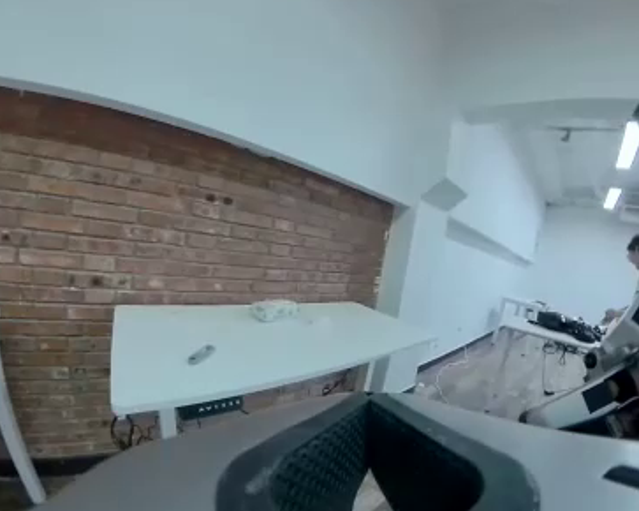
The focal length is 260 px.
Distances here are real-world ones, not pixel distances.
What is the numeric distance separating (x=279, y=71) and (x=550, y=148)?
147.27 inches

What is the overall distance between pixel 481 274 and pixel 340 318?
2.53 meters

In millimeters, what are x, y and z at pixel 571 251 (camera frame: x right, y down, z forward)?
(4637, -131, 3644)

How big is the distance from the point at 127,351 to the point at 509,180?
370.9 centimetres

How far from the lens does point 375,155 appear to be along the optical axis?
4.378ft

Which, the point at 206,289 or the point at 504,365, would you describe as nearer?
the point at 206,289

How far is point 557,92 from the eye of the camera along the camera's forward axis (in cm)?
95.9

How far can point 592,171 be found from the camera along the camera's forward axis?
2.63 m

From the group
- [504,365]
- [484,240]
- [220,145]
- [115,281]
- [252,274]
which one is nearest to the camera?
[115,281]

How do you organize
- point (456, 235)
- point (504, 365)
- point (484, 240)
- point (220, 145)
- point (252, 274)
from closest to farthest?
point (220, 145) < point (252, 274) < point (504, 365) < point (456, 235) < point (484, 240)

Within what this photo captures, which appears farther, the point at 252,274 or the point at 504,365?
the point at 504,365

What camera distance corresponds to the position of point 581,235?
11.547 feet

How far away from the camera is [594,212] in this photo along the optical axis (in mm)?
3368

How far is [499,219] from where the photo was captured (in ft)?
8.56

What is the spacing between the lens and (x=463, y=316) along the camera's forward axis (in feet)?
8.89

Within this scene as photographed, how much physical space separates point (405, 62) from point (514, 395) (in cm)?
283.7

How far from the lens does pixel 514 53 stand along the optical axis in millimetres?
1141

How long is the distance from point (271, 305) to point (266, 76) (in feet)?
2.88

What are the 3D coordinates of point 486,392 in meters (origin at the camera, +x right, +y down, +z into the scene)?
(1.484, 1.247, 1.936)

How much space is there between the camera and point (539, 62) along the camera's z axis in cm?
102.6

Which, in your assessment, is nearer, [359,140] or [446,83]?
[359,140]

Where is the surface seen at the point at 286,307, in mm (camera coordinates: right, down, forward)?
(-131, 200, 1020)

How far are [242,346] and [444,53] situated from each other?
2.21m
